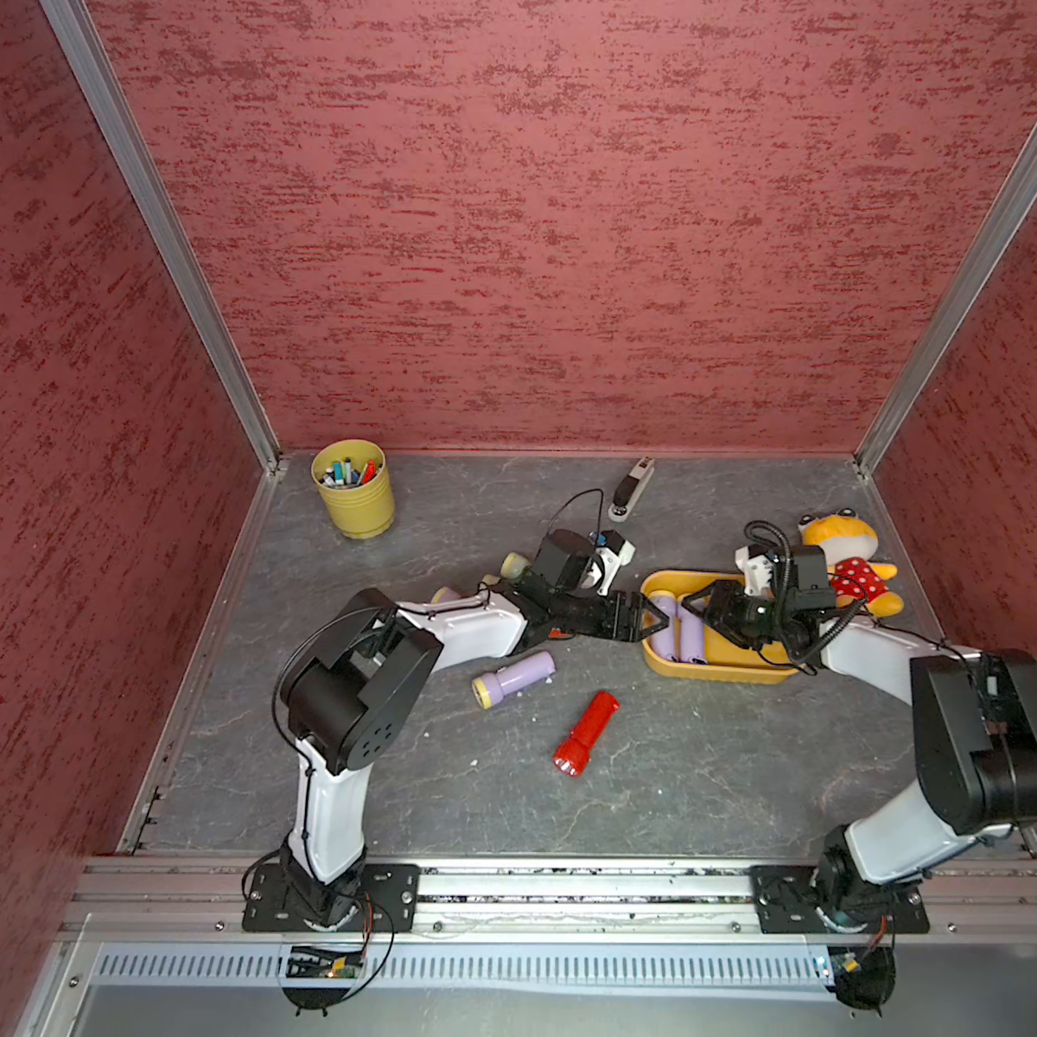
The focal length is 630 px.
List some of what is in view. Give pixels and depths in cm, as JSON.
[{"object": "yellow-green pen cup", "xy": [351, 474], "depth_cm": 106.5}, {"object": "aluminium front rail", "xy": [1017, 905], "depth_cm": 76.9}, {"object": "grey black stapler", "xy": [625, 493], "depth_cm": 111.5}]
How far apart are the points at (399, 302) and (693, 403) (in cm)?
55.2
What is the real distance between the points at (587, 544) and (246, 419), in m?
0.75
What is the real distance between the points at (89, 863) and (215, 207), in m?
0.89
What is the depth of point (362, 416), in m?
1.20
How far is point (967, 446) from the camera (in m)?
0.99
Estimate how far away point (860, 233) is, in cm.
92.0
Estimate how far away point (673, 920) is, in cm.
74.5
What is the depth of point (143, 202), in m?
0.86
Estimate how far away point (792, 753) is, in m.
0.88
